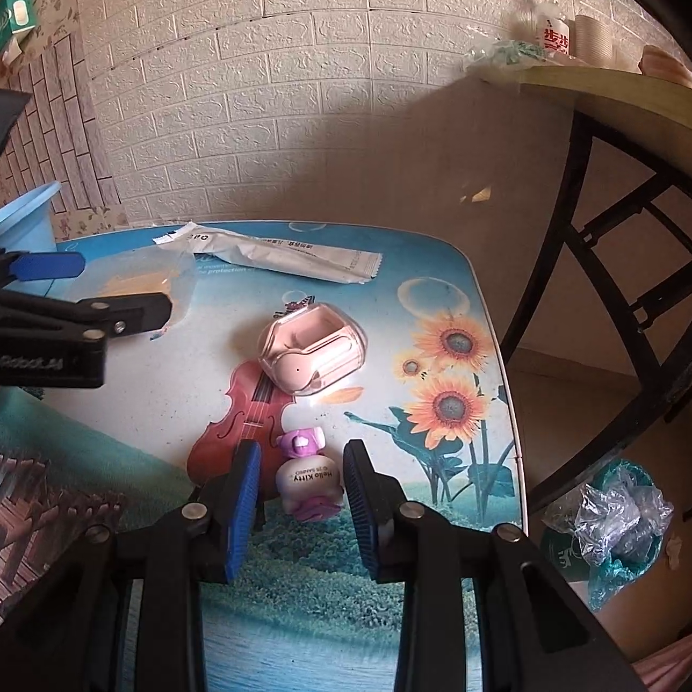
Q1. Would the case at x=310, y=351 make it through a 4 inches-wide passage? Reply YES or NO.
A1. YES

Q2. Roughly how far is the bottle at x=307, y=480 from the case at x=310, y=351 in the actual scene?
A2. approximately 2.1 inches

Q3. closest to cam between the bottle at x=307, y=480 and the table at x=447, y=611?
A3. the table

